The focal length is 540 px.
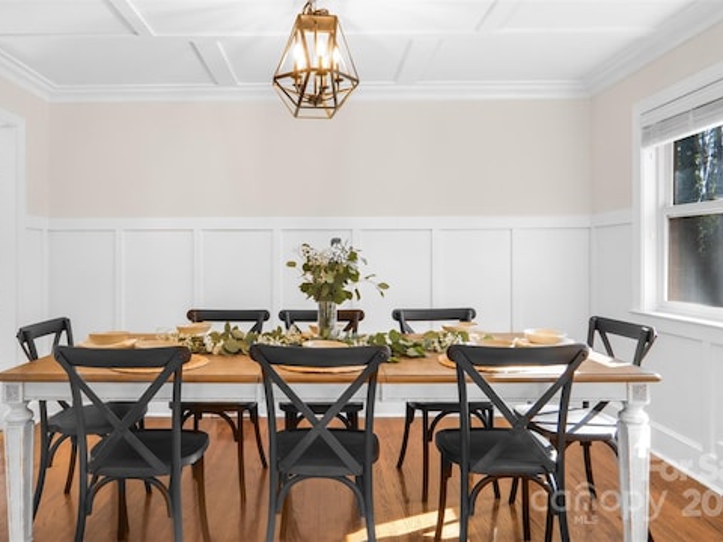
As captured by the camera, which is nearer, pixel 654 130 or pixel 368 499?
pixel 368 499

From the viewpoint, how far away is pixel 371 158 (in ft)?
13.7

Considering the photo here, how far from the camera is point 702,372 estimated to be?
3.04m

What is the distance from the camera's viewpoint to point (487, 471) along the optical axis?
1955mm

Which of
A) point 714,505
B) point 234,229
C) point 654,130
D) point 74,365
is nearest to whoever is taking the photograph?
point 74,365

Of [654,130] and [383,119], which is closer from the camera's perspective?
[654,130]

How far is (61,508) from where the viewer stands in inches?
98.4

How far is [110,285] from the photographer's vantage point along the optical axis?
4061 millimetres

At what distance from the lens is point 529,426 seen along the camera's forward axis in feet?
7.92

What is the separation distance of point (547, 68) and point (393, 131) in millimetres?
1131

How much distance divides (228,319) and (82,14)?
1.86 m

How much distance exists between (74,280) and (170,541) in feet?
8.33

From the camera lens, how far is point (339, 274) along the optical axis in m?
2.33

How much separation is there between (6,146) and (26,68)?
559 millimetres

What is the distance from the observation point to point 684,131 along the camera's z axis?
319cm

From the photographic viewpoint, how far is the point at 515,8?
2946mm

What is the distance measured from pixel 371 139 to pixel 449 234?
3.09ft

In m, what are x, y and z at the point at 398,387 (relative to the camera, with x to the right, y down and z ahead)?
(0.13, 0.43, 2.04)

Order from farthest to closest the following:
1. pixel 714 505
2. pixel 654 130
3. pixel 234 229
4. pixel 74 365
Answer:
pixel 234 229
pixel 654 130
pixel 714 505
pixel 74 365

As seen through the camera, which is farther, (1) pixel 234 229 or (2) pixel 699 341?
(1) pixel 234 229

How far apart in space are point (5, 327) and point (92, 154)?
1.43 metres

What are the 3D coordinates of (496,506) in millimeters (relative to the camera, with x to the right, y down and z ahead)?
(635, 1121, 2655)

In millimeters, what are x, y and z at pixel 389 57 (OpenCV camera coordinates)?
(176, -1391, 3579)
